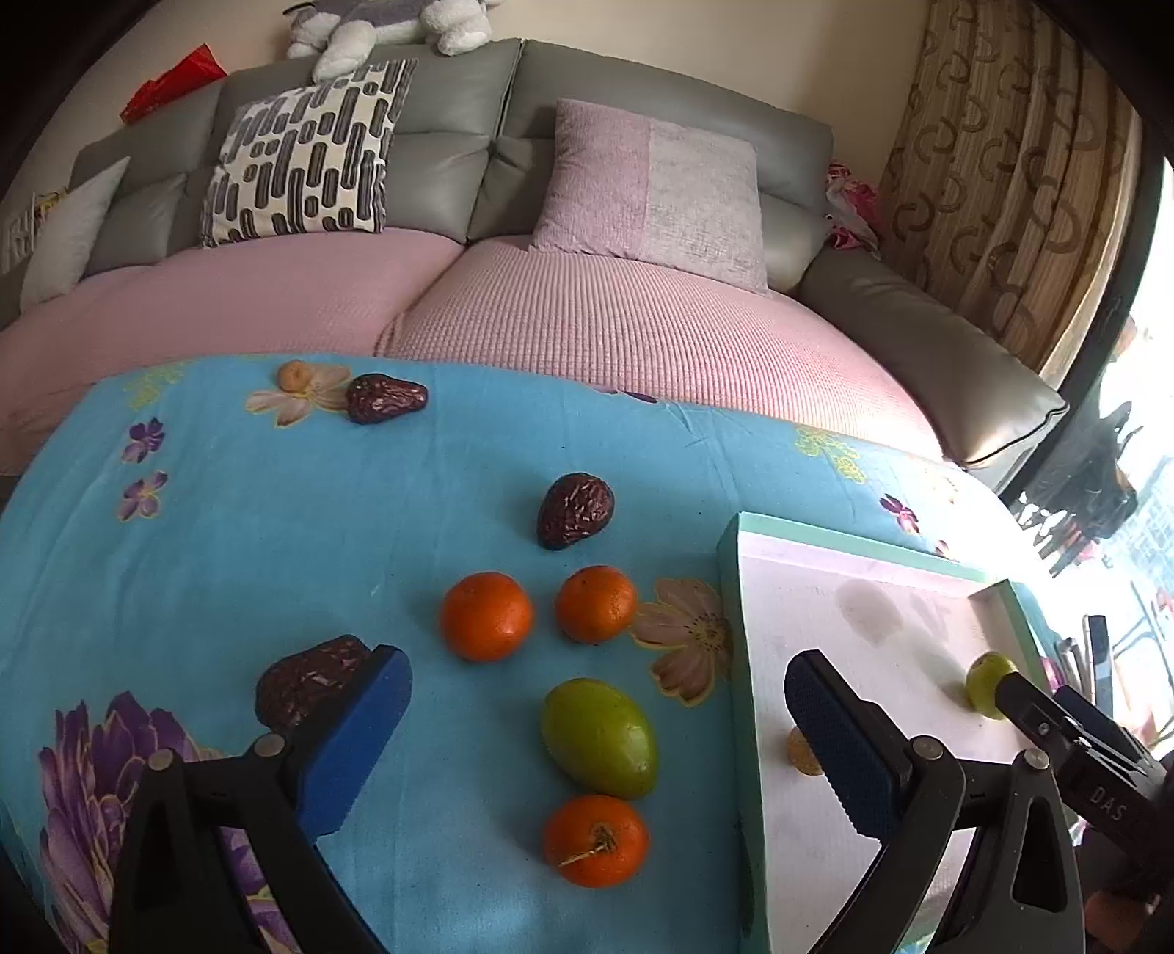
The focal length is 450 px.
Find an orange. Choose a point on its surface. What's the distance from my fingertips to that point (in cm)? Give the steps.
Where the fingertips would meet: at (594, 634), depth ≈ 13.1 cm
Orange: at (486, 614), depth ≈ 16.9 cm
Ahead = object depth - fingertip depth = 16.9 - 13.1 = 3.8 cm
Right of the fingertips ≈ -4.2 cm
Down from the fingertips ≈ 0.3 cm
Straight-line distance = √(ahead² + right² + down²) = √(3.8² + (-4.2)² + 0.3²) = 5.7 cm
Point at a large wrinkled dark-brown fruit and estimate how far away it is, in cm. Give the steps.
Position in the image: (577, 508)
Opposite edges: (537, 523), (611, 491)
Apparent span = √((611 - 537)² + (523 - 491)²) = 81 px
True span ≈ 4.2 cm
Depth = focal length · true span / apparent span = 450 · 4.2 / 81 = 23.3 cm
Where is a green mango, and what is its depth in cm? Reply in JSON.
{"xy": [596, 733], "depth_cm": 14.4}
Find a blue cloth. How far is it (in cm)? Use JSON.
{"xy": [283, 541], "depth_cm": 19.0}
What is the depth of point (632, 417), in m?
0.325
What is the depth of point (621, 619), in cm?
19.0
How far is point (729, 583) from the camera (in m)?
0.217
